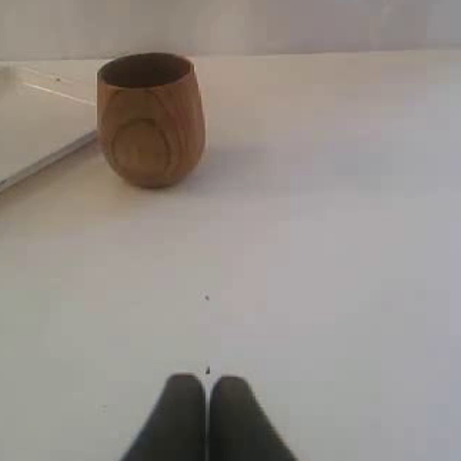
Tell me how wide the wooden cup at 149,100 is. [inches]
Around 2.7 in.
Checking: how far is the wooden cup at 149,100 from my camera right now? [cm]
Around 43.2 cm.
